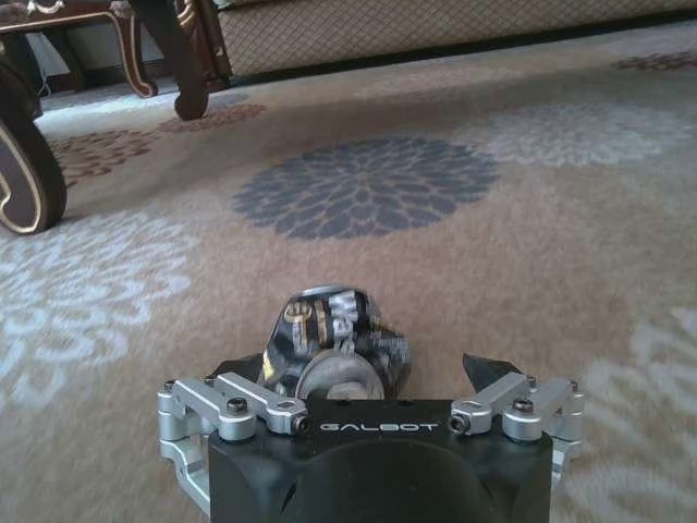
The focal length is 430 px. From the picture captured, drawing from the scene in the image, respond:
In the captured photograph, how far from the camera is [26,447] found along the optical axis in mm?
282

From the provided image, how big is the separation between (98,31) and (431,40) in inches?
72.71

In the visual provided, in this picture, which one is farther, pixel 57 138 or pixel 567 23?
pixel 567 23

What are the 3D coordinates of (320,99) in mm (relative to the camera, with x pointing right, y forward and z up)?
(-62, 1168, 455)

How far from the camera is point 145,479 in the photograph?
0.249 m

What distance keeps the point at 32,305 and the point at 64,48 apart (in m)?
2.503

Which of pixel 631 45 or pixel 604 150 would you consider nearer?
pixel 604 150

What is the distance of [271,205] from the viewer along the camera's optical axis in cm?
57.5

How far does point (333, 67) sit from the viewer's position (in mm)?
1606

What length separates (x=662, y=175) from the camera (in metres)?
0.484

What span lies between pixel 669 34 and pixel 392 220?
4.474 feet

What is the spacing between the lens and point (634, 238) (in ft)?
1.274

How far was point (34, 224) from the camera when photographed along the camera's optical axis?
608mm

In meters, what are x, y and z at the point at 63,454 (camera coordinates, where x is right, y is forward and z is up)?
(-0.181, 0.272, -0.123)

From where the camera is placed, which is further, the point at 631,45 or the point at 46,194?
the point at 631,45

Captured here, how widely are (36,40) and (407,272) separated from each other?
2.852 metres

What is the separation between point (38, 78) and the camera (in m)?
2.391

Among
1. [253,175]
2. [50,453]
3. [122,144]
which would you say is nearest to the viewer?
[50,453]

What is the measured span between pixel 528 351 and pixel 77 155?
1.090 m

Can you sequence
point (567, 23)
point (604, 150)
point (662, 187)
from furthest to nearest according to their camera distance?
1. point (567, 23)
2. point (604, 150)
3. point (662, 187)

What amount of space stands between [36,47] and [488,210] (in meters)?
2.884

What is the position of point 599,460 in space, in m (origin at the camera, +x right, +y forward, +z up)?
(0.134, 0.221, -0.102)

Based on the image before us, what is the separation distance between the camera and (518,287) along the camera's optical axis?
353 millimetres
